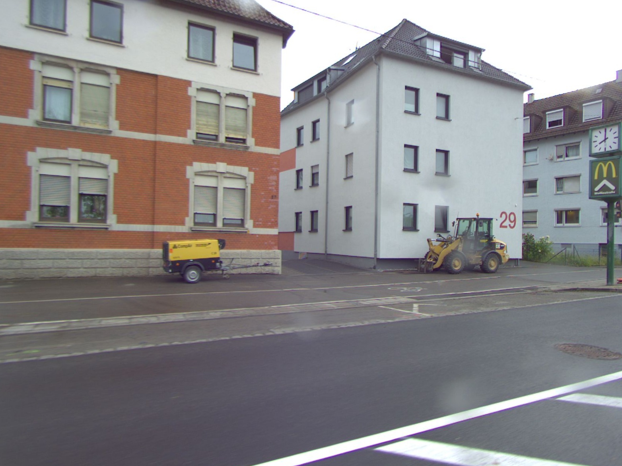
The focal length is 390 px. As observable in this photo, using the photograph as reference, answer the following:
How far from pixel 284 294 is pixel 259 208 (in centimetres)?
584

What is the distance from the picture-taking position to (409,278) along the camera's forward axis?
1539 centimetres

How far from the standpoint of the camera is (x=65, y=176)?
13328mm

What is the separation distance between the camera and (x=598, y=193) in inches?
527

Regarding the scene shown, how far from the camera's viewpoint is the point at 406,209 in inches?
781

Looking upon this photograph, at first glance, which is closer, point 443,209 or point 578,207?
point 443,209

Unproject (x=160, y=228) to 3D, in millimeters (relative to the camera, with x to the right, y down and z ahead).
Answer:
(-5484, -159, 14359)

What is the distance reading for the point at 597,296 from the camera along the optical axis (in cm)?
1080

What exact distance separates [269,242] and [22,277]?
328 inches

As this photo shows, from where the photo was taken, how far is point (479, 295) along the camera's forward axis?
11252 mm

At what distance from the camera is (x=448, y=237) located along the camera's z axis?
18758 mm

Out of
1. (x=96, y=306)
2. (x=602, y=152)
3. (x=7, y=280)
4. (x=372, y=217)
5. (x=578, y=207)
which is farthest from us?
(x=578, y=207)

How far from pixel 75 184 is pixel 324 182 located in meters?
13.8

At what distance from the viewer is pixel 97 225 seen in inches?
532

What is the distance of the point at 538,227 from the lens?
33.5 m

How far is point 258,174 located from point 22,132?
310 inches

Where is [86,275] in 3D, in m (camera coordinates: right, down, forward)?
(-7.61, 1.38, 13.31)

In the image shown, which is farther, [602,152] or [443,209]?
[443,209]

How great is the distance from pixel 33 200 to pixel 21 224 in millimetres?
825

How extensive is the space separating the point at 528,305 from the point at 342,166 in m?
14.4

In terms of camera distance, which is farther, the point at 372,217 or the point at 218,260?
the point at 372,217

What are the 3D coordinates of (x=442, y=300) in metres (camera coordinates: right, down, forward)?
(3.46, 1.71, 10.29)

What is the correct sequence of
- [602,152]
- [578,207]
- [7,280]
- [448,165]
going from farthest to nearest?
[578,207] > [448,165] > [602,152] > [7,280]
